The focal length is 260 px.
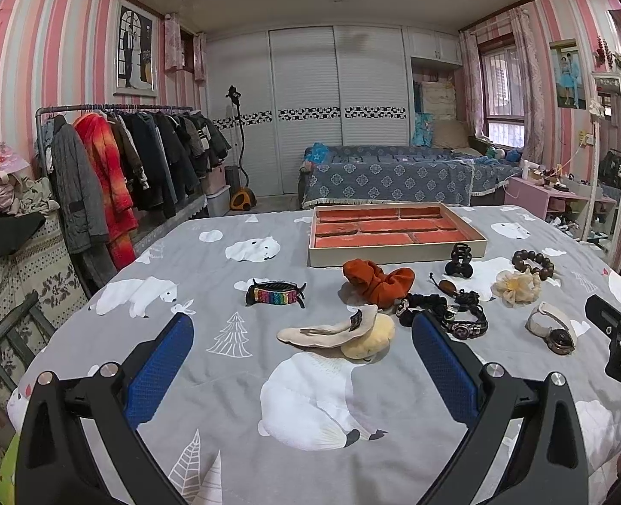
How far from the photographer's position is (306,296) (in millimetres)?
369

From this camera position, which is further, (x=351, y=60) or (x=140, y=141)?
(x=351, y=60)

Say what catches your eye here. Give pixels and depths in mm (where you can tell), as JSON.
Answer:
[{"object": "dark bead bracelet", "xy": [533, 263]}, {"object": "shallow cream tray", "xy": [396, 257], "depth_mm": 426}, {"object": "bed", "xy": [387, 173], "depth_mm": 1737}, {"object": "white-strap watch", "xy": [552, 325]}, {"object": "orange scrunchie", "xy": [381, 283], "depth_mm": 330}, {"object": "yellow plush", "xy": [374, 338], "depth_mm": 245}]

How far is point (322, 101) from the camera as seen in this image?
323.8 cm

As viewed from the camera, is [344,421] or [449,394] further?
[344,421]

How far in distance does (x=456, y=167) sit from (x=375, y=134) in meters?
2.010

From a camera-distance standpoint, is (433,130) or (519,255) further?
(433,130)

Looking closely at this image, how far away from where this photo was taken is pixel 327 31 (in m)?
2.734

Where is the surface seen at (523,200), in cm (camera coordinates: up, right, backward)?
(37.3, 164.7, -153.0)

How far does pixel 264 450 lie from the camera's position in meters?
0.169

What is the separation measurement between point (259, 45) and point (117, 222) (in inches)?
128.18

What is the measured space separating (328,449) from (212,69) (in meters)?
4.190

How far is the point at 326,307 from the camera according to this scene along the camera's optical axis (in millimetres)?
343

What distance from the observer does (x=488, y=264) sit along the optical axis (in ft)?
1.279

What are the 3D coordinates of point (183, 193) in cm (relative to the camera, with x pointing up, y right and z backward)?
(49.7, -107.6, -203.4)

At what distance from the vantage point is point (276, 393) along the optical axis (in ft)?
0.736

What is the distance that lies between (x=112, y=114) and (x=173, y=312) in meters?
1.562

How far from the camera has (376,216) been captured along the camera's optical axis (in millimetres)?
636
